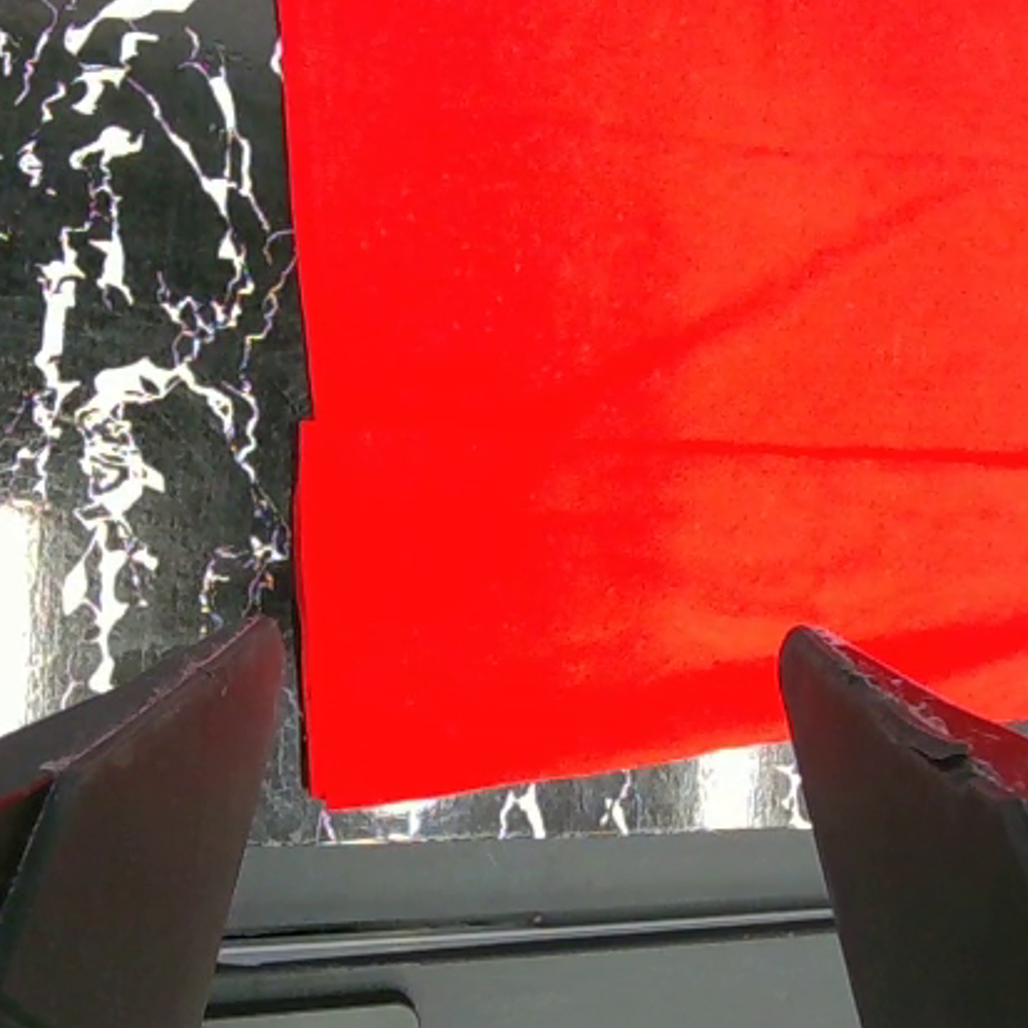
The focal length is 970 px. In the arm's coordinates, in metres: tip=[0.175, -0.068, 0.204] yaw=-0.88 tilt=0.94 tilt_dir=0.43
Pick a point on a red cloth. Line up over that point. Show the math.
Red cloth: at (852, 275)
Where the gripper would land: (347, 587)
Gap right in the image ~ 0.207 m
Gap up in the image ~ 0.129 m
Image right, in the arm's axes = (cos(yaw), sin(yaw)) = (cos(-0.88), sin(-0.88)) = (0.637, -0.771)
Image up, in the arm's axes = (-sin(yaw), cos(yaw)) = (0.771, 0.637)
Move = gap right * image right + gap up * image up = 0.207 * (0.637, -0.771) + 0.129 * (0.771, 0.637) = (0.231, -0.077) m
Goal = tip + move = (0.175, -0.068) + (0.231, -0.077) = (0.406, -0.145) m
Distance to move = sqrt(0.231**2 + (-0.077)**2) = 0.243 m
Lined up before moving (within 0.02 m)? 0.243 >= 0.02, so no
